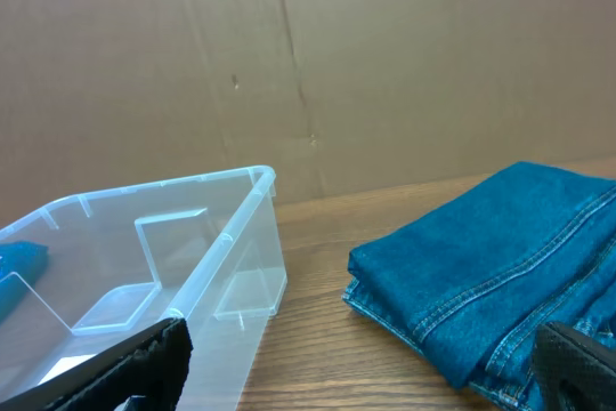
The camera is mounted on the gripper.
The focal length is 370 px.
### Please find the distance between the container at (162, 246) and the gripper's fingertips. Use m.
About 0.419m.

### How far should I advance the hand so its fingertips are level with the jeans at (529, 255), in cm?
20.7cm from the fingertips.

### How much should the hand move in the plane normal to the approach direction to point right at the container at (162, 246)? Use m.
It's 0.239m to the left and 0.158m down in the gripper's frame.

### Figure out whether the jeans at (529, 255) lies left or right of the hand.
From what I can see, right.

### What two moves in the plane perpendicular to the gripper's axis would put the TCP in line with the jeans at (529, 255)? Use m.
The sideways and vertical offset from the gripper's axis to the jeans at (529, 255) is 0.148m to the right and 0.105m down.

